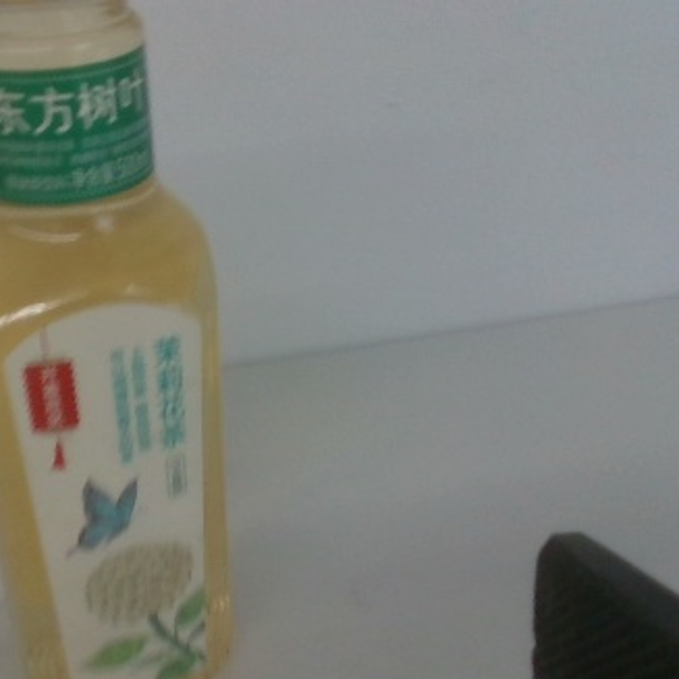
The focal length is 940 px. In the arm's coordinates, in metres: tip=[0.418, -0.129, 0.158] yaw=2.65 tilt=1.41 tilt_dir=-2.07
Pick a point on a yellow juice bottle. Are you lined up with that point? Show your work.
Yellow juice bottle: pixel (86, 395)
Where the gripper would land if it went straight down: below the picture
Error right in the picture ~ -0.035 m
Error up in the picture ~ 0.088 m
Picture right, in the arm's axes = (cos(yaw), sin(yaw)) = (cos(2.65), sin(2.65)) = (-0.882, 0.472)
Picture up, in the arm's axes = (-sin(yaw), cos(yaw)) = (-0.472, -0.882)
Move = error right * picture right + error up * picture up = -0.035 * (-0.882, 0.472) + 0.088 * (-0.472, -0.882) = (-0.011, -0.094) m
New position = tip + move = (0.418, -0.129) + (-0.011, -0.094) = (0.407, -0.223) m
Length of the move = sqrt((-0.011)**2 + (-0.094)**2) = 0.095 m
Lined up (within 0.02 m)? 0.095 >= 0.02, so no
